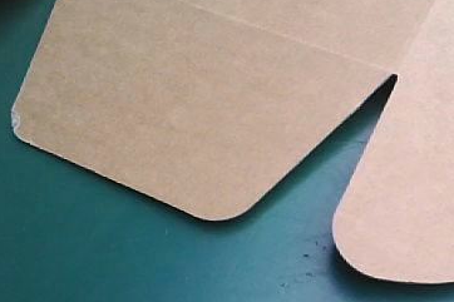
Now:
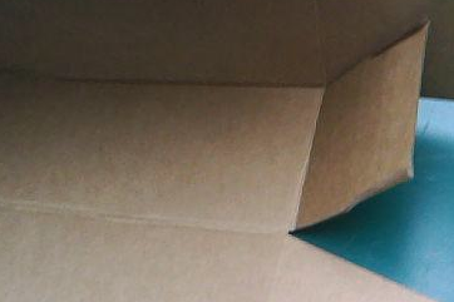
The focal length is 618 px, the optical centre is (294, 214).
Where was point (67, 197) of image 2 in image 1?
out of view
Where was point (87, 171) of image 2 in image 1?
out of view
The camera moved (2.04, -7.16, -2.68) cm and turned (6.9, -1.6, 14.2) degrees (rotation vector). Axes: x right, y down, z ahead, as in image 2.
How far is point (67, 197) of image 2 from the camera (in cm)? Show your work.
In image 1: out of view, so can't triangulate
Depth ≈ 37.8 cm
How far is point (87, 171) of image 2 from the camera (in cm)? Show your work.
In image 1: out of view, so can't triangulate
Depth ≈ 38.7 cm
